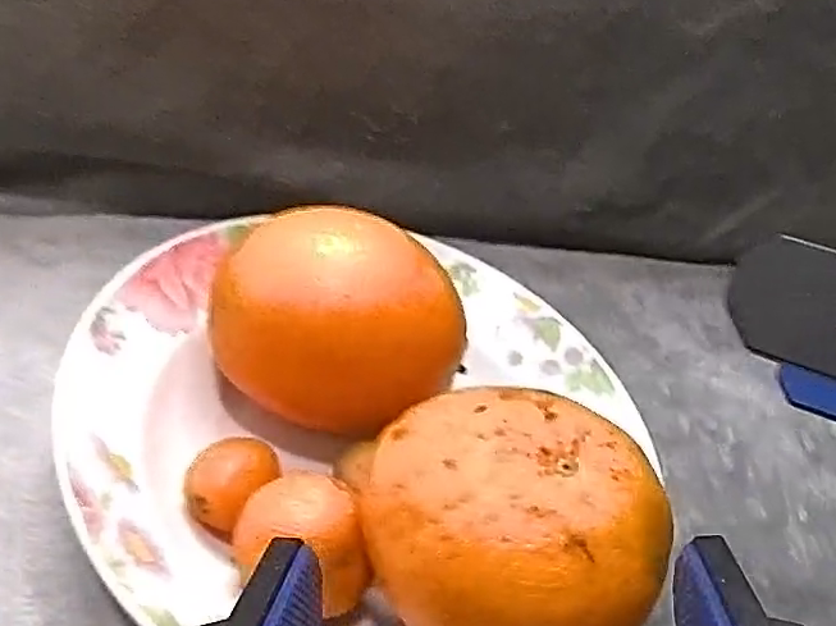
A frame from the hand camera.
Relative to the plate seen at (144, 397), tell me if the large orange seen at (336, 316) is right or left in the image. right
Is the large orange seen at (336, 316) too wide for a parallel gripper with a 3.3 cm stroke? Yes
